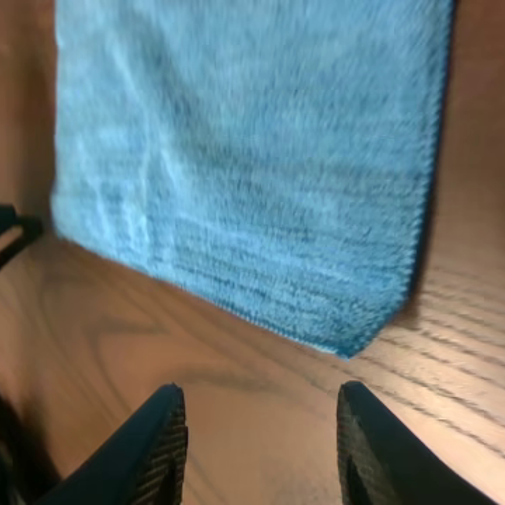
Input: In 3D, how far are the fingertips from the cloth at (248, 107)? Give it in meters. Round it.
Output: Roughly 0.13 m
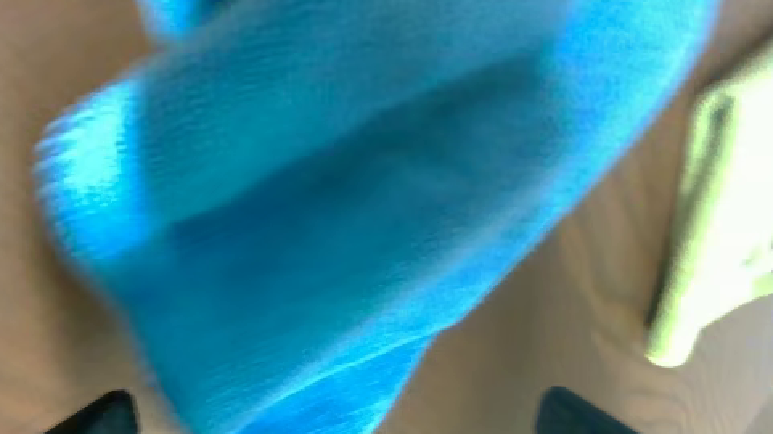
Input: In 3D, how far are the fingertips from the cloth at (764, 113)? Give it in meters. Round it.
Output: Roughly 0.29 m
